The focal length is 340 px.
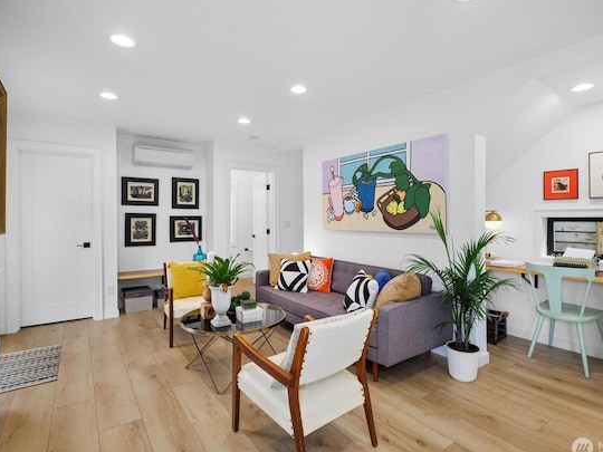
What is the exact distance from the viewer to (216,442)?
1.99 m

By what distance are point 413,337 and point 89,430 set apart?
2294mm

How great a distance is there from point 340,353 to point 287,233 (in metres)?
4.62

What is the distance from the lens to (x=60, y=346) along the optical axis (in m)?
3.52

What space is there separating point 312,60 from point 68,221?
3.56m

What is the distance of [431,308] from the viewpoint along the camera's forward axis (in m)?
2.87

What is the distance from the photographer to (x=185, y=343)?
11.6 ft

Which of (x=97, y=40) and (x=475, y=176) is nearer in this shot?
(x=97, y=40)

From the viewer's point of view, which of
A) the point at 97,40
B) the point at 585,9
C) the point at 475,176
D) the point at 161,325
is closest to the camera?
the point at 585,9

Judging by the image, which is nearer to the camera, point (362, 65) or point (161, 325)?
point (362, 65)

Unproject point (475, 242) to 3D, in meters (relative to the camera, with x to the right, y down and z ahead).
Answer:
(1.49, 0.14, 2.87)

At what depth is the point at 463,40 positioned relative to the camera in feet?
7.52

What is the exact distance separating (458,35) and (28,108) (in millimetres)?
4335

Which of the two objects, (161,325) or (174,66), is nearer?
(174,66)

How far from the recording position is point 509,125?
2.99 metres

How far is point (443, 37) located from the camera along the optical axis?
2.26 metres

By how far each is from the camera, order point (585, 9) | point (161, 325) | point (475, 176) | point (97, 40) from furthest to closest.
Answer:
point (161, 325)
point (475, 176)
point (97, 40)
point (585, 9)

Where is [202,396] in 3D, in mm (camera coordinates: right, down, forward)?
(-700, 1219, 2491)

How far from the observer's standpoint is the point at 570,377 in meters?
2.62

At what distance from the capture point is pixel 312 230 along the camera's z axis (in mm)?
4849

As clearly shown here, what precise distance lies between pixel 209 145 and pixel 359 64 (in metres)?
3.43

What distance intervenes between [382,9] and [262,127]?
2785 millimetres

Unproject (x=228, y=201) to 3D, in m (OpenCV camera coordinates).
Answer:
(-1.15, -0.39, 5.53)
